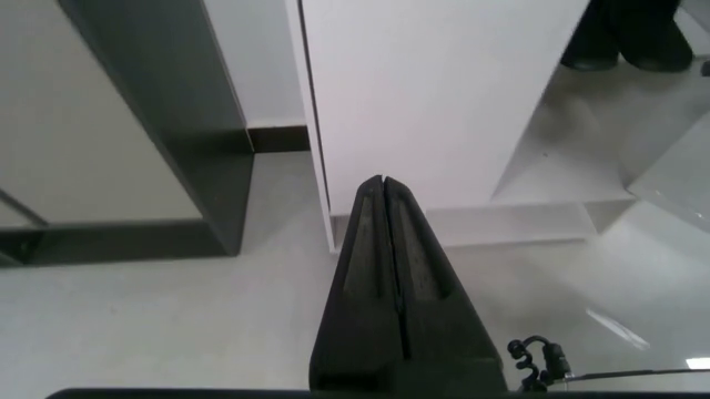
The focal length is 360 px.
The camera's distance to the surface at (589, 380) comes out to 20 inches.
